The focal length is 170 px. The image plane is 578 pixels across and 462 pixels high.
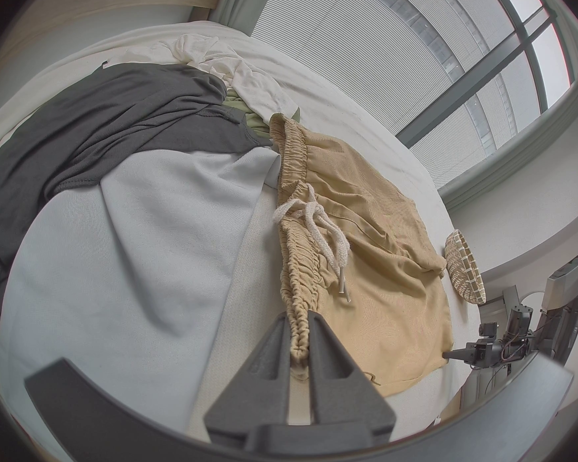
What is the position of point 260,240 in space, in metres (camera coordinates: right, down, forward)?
(-0.028, 0.010, 0.170)

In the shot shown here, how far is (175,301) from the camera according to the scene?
0.100 meters

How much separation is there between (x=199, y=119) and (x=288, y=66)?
2.143 feet

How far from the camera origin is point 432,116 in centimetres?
86.7

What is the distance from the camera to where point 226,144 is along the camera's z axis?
16.2cm

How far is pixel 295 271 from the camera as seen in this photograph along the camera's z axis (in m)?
0.101

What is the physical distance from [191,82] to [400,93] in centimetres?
140.6

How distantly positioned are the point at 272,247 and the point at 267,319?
6.8 centimetres

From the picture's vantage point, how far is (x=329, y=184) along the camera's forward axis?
0.641 feet

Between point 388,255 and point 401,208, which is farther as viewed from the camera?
point 401,208

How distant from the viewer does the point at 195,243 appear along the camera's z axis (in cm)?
12.3

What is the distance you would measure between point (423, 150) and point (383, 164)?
1.121 m

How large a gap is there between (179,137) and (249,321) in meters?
0.173

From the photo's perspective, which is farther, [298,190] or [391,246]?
[391,246]

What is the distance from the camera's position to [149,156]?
107 mm

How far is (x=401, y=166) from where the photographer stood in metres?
0.589

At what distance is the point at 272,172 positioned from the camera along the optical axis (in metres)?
0.184

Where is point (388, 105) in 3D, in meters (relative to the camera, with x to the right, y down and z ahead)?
(0.727, -0.913, 0.951)

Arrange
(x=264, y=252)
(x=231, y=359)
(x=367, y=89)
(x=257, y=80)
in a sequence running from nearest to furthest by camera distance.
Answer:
(x=231, y=359)
(x=264, y=252)
(x=257, y=80)
(x=367, y=89)

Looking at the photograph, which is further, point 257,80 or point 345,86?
point 345,86

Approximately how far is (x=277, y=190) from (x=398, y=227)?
0.205 meters

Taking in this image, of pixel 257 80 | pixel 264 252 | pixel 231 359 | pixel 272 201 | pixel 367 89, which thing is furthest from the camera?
pixel 367 89

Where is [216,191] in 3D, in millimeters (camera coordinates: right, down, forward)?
(-64, -34, 142)
